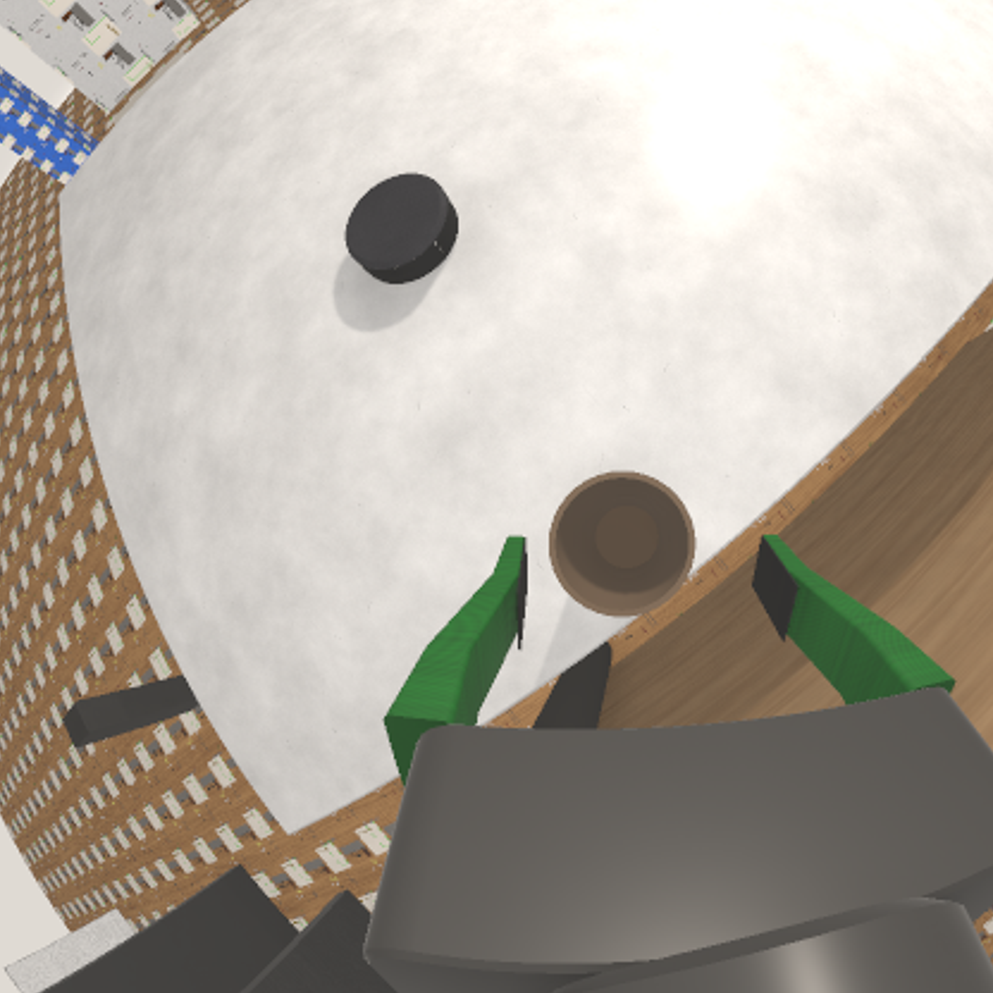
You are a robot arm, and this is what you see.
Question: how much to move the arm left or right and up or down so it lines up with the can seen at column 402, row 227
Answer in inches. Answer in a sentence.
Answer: The offset is 5.6 inches left and 5.0 inches up.

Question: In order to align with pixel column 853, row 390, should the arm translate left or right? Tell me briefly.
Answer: Right, no doubt.

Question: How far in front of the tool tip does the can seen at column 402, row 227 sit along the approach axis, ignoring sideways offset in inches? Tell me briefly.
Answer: About 9.3 inches, forward only.

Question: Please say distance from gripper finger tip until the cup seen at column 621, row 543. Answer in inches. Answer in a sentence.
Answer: The gap is 6.5 inches.

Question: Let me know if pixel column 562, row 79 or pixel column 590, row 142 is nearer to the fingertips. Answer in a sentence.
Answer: It's pixel column 590, row 142 that's closer.

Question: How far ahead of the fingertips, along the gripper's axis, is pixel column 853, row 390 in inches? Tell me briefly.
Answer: Around 6.9 inches to go.

